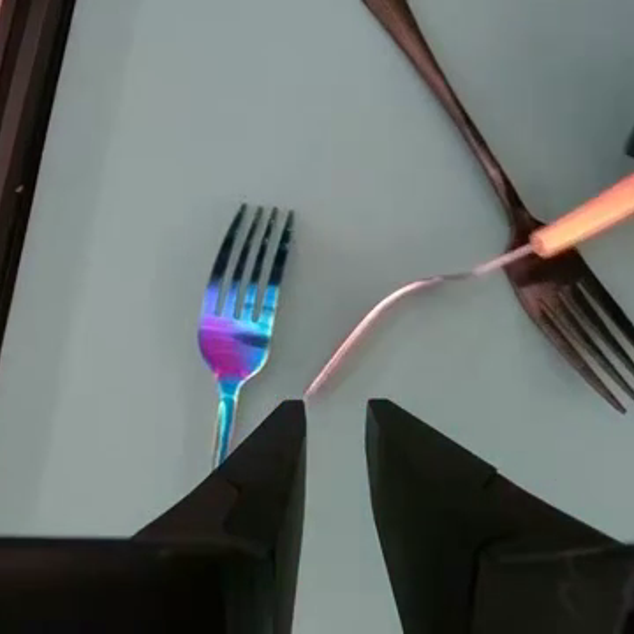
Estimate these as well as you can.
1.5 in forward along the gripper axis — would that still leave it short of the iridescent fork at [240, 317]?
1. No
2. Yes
2
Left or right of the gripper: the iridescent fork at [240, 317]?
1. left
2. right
1
